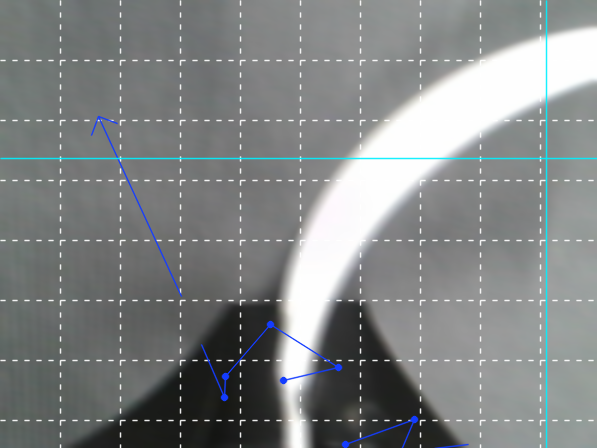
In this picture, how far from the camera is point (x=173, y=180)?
0.11 meters

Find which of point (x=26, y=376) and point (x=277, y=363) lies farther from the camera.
point (x=26, y=376)

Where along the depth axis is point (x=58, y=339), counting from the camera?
0.12 meters

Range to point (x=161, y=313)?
0.12 meters

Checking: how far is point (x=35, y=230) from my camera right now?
0.11 meters

